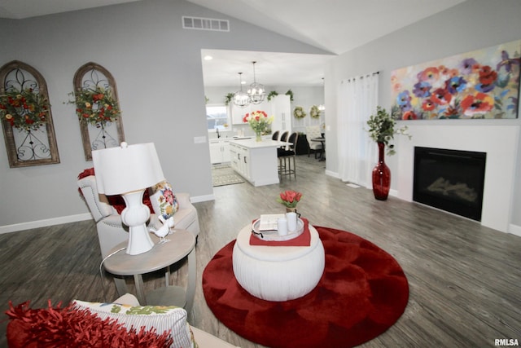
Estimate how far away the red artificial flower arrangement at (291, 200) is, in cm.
247.5
